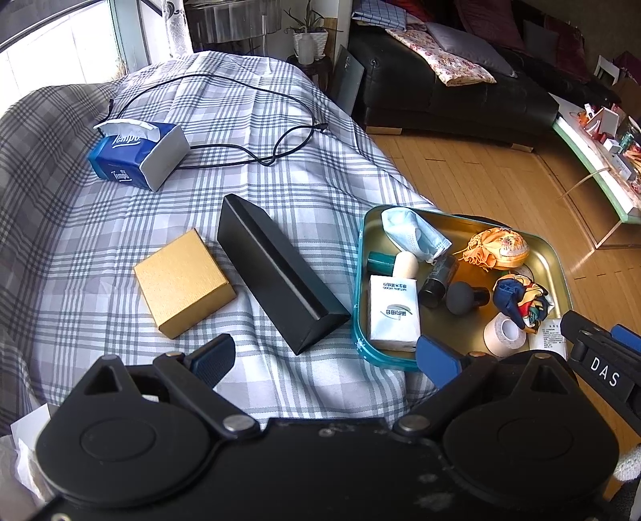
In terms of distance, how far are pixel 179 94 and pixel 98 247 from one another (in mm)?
393

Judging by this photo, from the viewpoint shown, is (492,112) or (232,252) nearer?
(232,252)

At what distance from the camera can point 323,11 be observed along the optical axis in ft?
3.025

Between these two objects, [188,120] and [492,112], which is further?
[492,112]

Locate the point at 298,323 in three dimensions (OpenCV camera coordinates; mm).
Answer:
(-25, 50, 249)

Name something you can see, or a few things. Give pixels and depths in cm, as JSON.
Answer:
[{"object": "grey plaid bed cover", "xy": [248, 132], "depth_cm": 45.8}]

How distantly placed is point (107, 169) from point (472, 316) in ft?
1.857

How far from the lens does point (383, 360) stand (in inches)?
10.26

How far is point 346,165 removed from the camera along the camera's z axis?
1.524 ft

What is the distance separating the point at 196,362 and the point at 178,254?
222mm

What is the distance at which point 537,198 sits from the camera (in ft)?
3.468

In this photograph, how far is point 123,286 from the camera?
297mm

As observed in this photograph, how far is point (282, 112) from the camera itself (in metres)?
0.502

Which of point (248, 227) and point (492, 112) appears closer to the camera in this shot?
point (248, 227)

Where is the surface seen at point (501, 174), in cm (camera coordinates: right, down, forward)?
(75.2, -38.8, 110.9)

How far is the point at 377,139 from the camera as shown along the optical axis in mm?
1138

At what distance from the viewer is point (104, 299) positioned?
0.940 feet

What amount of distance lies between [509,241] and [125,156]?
0.534 metres
